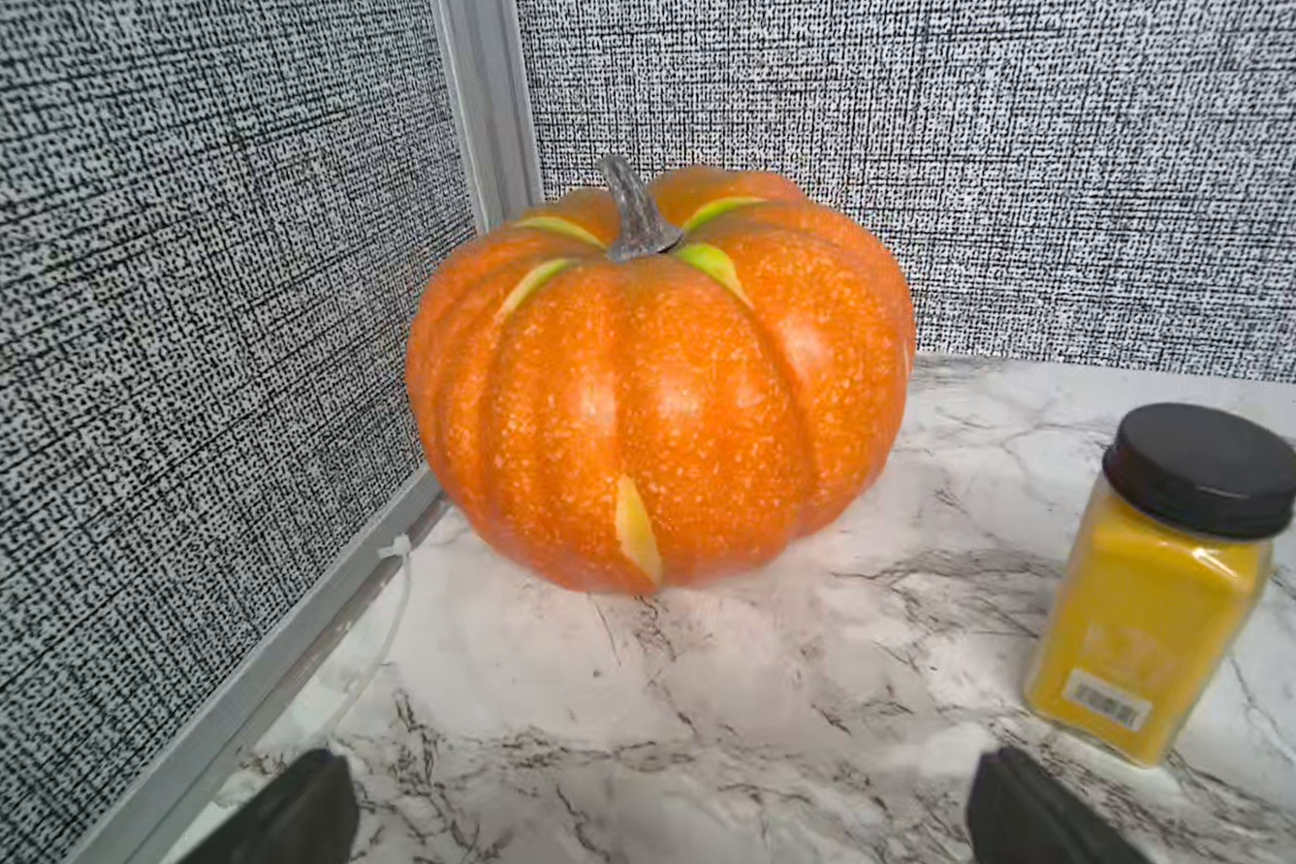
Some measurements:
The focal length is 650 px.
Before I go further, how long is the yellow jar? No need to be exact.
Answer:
105 mm
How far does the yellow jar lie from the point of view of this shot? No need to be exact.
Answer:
171 mm
